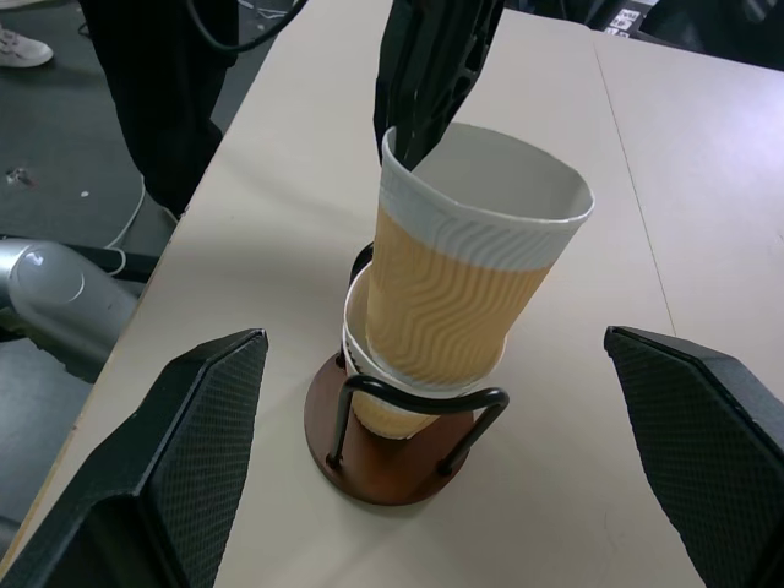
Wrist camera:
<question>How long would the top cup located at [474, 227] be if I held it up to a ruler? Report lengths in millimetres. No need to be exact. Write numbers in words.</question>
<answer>ninety-nine millimetres</answer>
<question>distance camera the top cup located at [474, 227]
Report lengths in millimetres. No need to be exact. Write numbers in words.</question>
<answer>one hundred forty-one millimetres</answer>
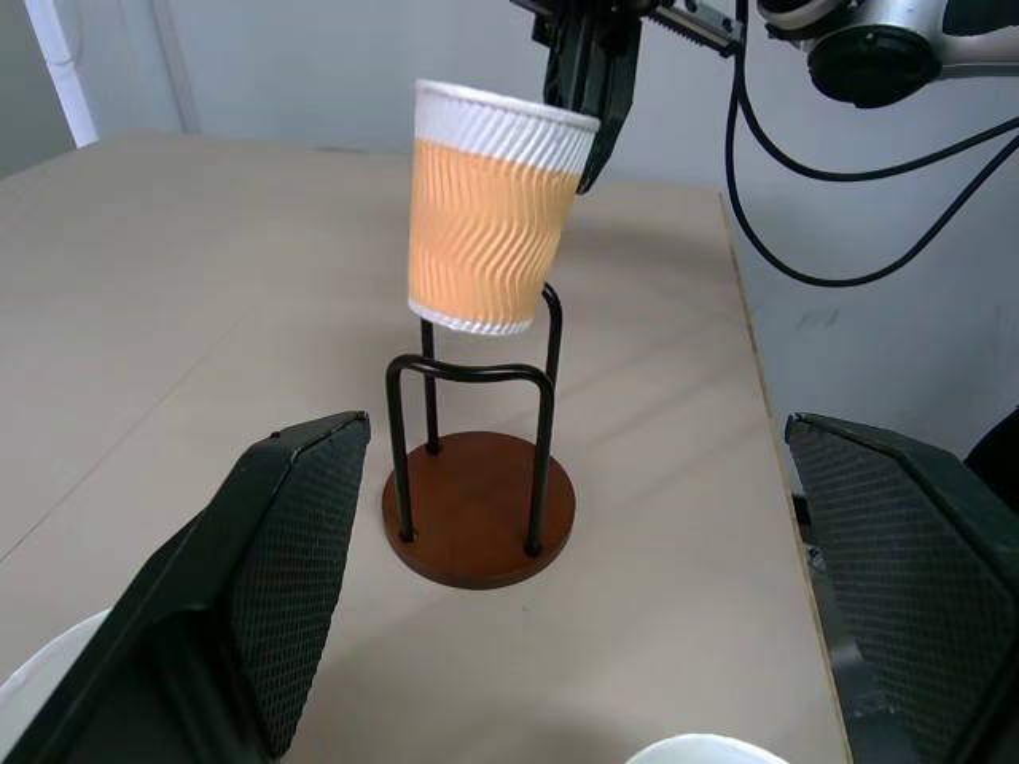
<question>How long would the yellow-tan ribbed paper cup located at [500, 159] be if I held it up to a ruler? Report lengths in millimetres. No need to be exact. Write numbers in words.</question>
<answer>ninety-two millimetres</answer>
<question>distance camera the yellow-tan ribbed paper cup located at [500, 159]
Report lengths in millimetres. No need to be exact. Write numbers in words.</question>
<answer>two hundred twenty-five millimetres</answer>
